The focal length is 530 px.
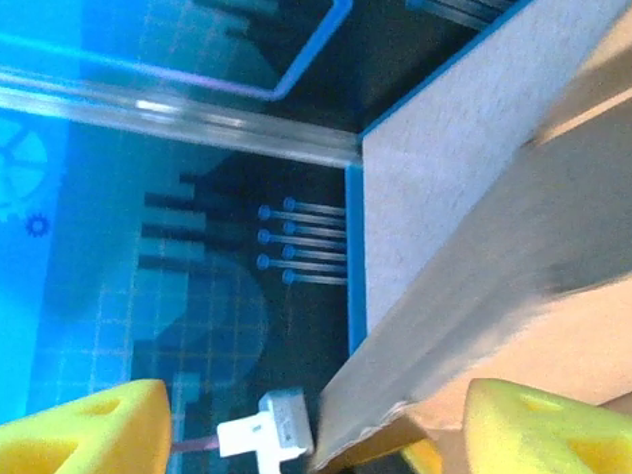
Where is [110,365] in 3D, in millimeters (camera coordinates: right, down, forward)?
(-250, 155, 644)

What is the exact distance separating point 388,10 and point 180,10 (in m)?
0.22

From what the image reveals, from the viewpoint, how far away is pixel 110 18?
0.56m

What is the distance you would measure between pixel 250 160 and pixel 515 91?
405 mm

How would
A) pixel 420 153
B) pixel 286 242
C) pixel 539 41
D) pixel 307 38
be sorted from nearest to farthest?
pixel 539 41 → pixel 307 38 → pixel 420 153 → pixel 286 242

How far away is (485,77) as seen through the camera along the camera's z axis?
550 millimetres

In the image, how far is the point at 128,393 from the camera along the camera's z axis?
85 millimetres

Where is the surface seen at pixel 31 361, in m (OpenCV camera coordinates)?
(-0.329, 0.144, 0.611)

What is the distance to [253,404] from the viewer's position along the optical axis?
0.70 metres

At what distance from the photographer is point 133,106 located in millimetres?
710

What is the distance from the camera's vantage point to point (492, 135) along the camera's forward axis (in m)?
0.53

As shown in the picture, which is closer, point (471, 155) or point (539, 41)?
point (539, 41)

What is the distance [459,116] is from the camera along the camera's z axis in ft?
1.92

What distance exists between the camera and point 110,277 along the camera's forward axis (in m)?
0.67

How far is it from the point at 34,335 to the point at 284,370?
316 mm

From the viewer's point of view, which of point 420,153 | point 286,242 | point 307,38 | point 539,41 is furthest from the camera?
point 286,242

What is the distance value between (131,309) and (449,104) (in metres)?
0.46

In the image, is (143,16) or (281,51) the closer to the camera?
(143,16)

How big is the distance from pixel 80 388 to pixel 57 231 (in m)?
0.19

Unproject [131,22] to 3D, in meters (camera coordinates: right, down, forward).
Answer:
(-0.205, -0.239, 0.572)

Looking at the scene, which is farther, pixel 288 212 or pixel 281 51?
pixel 288 212

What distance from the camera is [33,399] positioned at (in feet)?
1.98

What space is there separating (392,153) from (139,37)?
348mm
